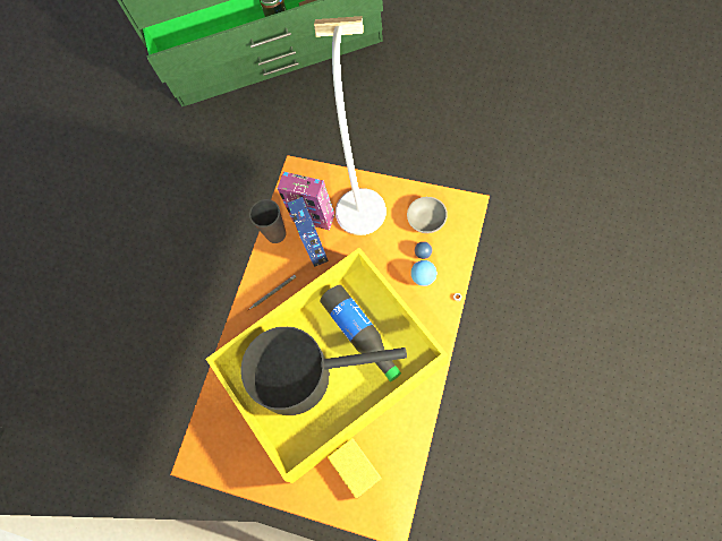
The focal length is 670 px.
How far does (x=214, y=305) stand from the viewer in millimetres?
2471

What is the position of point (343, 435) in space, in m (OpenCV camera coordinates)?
(-0.033, 0.321, 1.318)

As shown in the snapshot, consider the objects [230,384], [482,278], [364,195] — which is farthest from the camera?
[482,278]

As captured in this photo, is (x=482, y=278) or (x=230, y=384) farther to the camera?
(x=482, y=278)

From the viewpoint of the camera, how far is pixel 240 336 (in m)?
1.411

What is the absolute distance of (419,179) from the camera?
8.414 feet

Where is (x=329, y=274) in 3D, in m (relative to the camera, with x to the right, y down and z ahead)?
(-0.068, 0.008, 1.441)

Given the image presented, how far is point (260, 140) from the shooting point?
2703 millimetres

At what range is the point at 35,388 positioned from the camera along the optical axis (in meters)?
2.429

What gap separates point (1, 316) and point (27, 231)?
0.354 m

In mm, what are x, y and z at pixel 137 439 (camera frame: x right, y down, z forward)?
(-769, 583, 2325)

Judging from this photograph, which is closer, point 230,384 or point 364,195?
point 230,384

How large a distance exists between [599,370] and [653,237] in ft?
1.756

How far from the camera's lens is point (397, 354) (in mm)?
1311

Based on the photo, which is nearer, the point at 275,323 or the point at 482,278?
the point at 275,323

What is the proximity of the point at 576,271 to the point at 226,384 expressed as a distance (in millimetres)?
1454

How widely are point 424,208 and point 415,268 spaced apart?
6.79 inches

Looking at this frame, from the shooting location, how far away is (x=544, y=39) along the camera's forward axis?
2733mm

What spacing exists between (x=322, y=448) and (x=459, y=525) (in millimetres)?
1003

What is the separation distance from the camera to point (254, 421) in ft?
4.522

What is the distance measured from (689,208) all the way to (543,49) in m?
0.867

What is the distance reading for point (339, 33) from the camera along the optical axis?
3.995 ft

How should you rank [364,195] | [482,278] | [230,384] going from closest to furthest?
[230,384], [364,195], [482,278]
